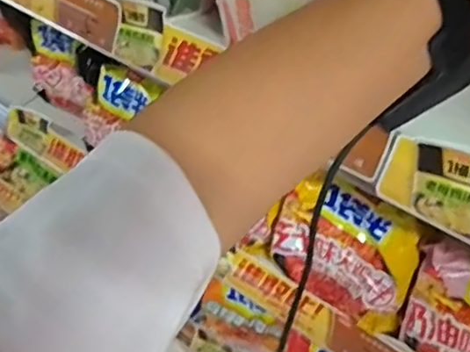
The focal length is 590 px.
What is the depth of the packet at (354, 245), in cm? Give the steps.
Edge pixels: (278, 216), (409, 288)
Physical size ≈ 15.3 cm
Apparent size = √((409 − 278)² + (288 − 216)²) = 149 px
Depth = focal length × physical size ÷ apparent size = 590 × 15.3 ÷ 149 = 60.6 cm
